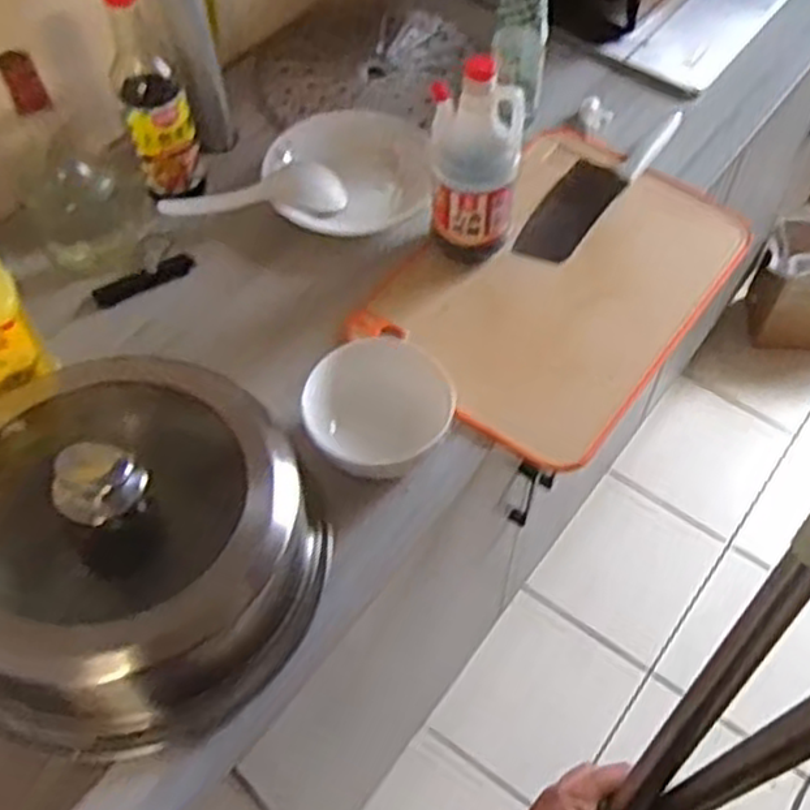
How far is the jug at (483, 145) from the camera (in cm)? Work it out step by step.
Endpoints: (483, 53), (468, 262)
Real size ≈ 20.9 cm
Size in pixels = √((483 − 468)² + (262 − 53)²) = 210 px
Focal length ≈ 900 px
Distance from the camera = focal length × real size ÷ size in pixels = 900 × 20.9 ÷ 210 = 89.6 cm
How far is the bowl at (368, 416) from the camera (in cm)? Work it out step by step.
Endpoints: (300, 407), (455, 407)
Real size ≈ 14.3 cm
Size in pixels = 455 − 300 = 155 px
Distance from the camera = focal length × real size ÷ size in pixels = 900 × 14.3 ÷ 155 = 83.0 cm
